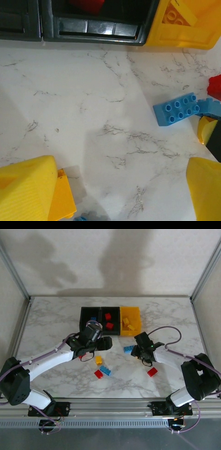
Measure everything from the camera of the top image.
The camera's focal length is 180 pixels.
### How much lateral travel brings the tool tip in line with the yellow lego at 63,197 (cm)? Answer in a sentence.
To be in line with the yellow lego at 63,197, the fingertips should slide 6 centimeters left.

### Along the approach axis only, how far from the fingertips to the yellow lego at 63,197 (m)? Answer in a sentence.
The fingertips would come level with the yellow lego at 63,197 after a forward move of 0.04 meters.

